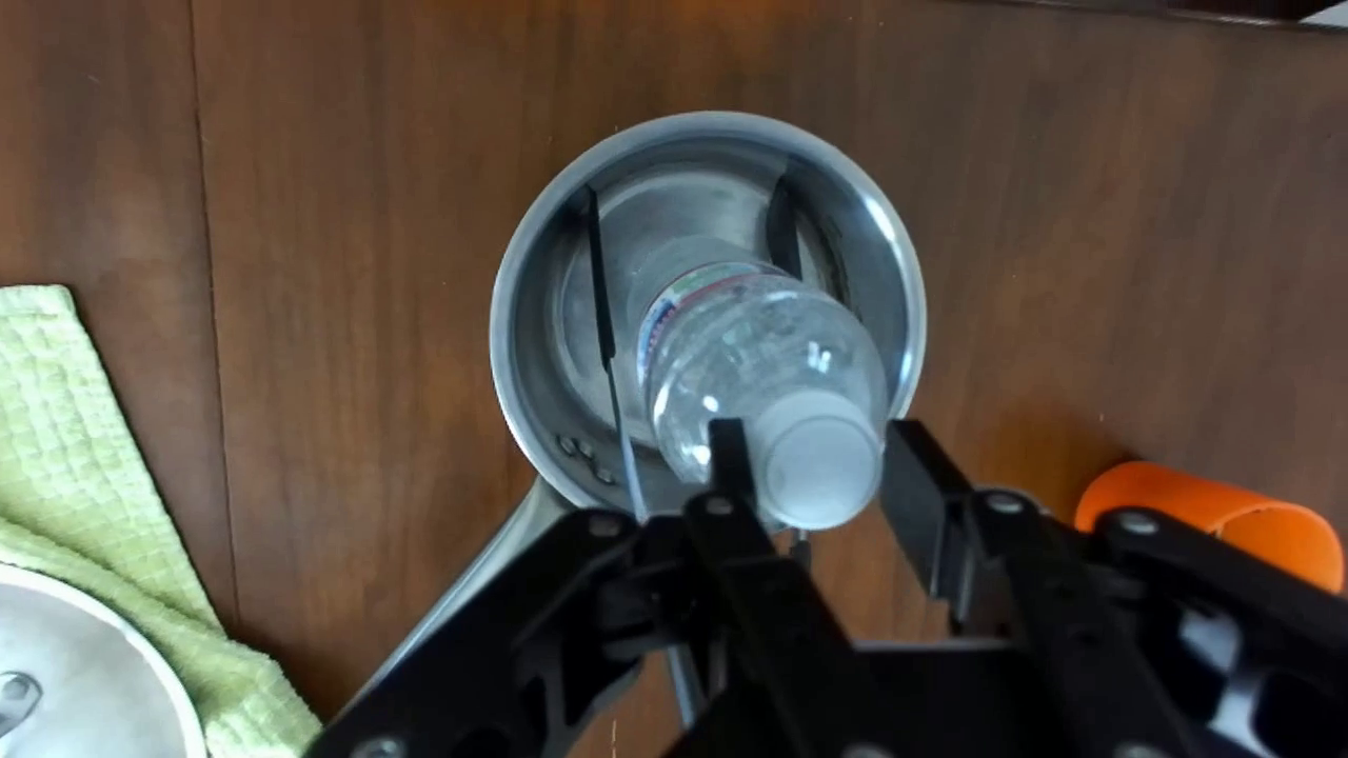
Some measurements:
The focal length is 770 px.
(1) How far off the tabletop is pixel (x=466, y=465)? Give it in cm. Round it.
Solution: 0
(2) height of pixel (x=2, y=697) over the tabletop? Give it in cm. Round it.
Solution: 3
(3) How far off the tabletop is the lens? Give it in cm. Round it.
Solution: 34
